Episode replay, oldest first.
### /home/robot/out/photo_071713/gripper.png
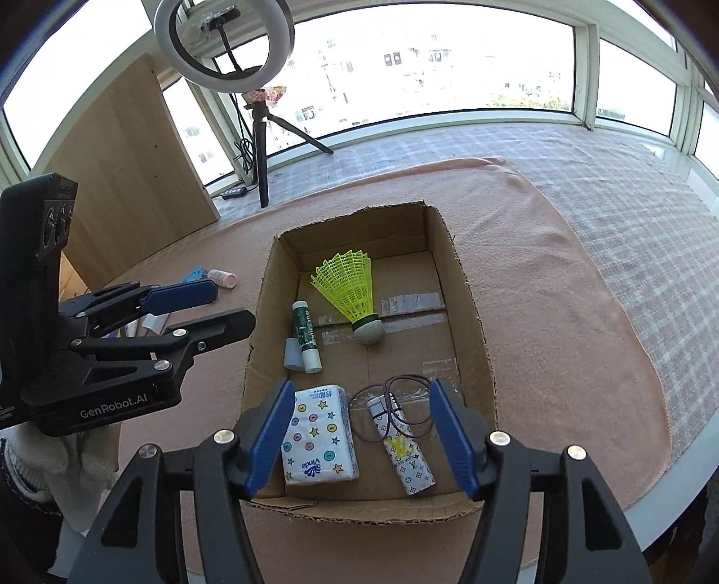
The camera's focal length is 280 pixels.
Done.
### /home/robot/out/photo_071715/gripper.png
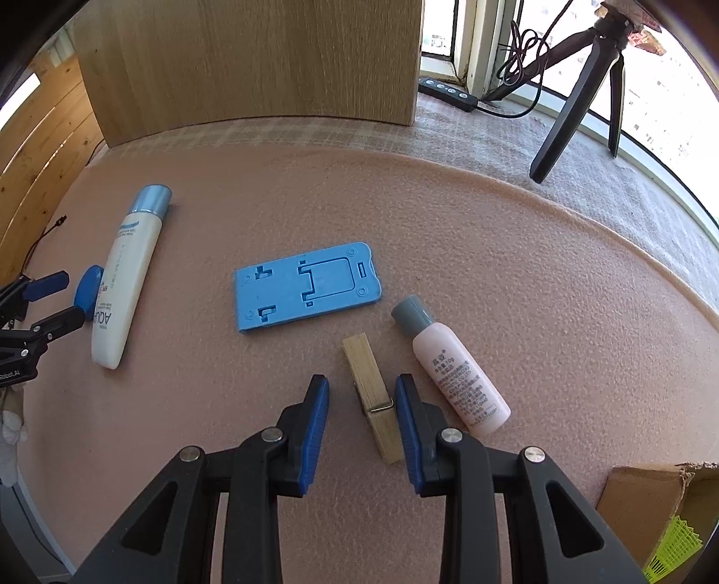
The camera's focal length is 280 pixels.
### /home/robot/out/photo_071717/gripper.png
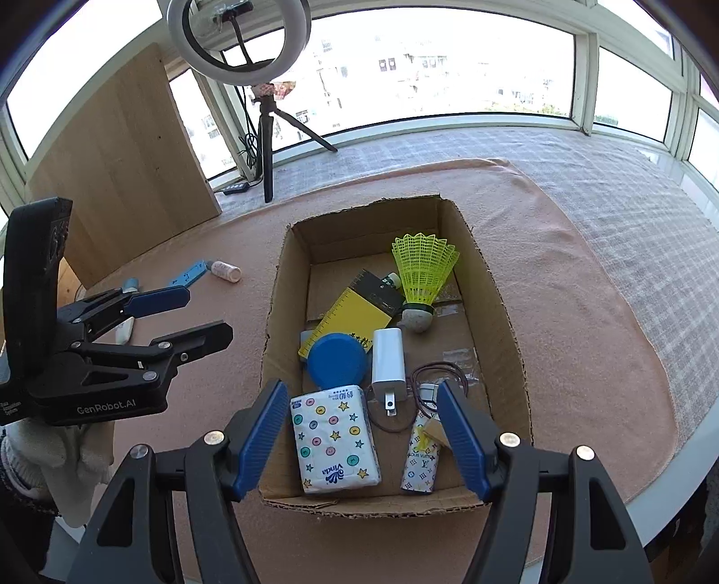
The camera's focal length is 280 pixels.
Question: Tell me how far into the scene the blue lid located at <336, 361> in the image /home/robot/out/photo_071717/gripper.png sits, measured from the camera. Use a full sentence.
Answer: The picture puts the blue lid located at <336, 361> in the image /home/robot/out/photo_071717/gripper.png at a depth of 223 millimeters.

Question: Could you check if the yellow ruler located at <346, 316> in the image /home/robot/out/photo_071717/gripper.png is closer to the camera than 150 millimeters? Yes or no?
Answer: no

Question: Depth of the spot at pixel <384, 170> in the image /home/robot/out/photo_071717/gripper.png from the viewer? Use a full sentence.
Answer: Relative to the camera, the spot at pixel <384, 170> in the image /home/robot/out/photo_071717/gripper.png sits at a depth of 428 millimeters.

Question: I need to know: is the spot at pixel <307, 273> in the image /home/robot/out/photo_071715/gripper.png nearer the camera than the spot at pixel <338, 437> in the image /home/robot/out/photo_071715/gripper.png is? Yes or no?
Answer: no

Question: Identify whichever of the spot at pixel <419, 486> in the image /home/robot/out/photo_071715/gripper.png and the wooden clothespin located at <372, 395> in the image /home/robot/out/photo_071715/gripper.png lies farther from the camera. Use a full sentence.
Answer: Comparing the spot at pixel <419, 486> in the image /home/robot/out/photo_071715/gripper.png with the wooden clothespin located at <372, 395> in the image /home/robot/out/photo_071715/gripper.png, the object at greater depth is the wooden clothespin located at <372, 395> in the image /home/robot/out/photo_071715/gripper.png.

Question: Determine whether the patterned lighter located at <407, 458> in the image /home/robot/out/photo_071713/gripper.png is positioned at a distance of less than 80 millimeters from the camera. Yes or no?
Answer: no

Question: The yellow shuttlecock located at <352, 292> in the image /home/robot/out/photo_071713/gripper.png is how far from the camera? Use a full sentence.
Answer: From where the picture was taken, the yellow shuttlecock located at <352, 292> in the image /home/robot/out/photo_071713/gripper.png is about 246 millimeters away.

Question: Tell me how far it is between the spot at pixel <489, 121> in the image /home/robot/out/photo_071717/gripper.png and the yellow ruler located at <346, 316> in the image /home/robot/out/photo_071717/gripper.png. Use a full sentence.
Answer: The segment joining the spot at pixel <489, 121> in the image /home/robot/out/photo_071717/gripper.png and the yellow ruler located at <346, 316> in the image /home/robot/out/photo_071717/gripper.png has a length of 607 millimeters.

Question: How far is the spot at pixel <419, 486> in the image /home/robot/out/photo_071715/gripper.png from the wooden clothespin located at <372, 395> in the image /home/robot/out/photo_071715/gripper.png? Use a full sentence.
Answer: distance from the spot at pixel <419, 486> in the image /home/robot/out/photo_071715/gripper.png to the wooden clothespin located at <372, 395> in the image /home/robot/out/photo_071715/gripper.png is roughly 59 millimeters

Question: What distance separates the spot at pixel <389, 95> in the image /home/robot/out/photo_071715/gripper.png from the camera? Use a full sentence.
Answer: The spot at pixel <389, 95> in the image /home/robot/out/photo_071715/gripper.png appears at a camera distance of 177 millimeters.

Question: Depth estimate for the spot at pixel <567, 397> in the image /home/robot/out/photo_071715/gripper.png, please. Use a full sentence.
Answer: The depth of the spot at pixel <567, 397> in the image /home/robot/out/photo_071715/gripper.png is 117 millimeters.

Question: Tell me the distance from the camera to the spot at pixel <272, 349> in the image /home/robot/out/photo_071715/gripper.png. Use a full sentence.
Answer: In camera coordinates, the spot at pixel <272, 349> in the image /home/robot/out/photo_071715/gripper.png has a depth of 138 millimeters.

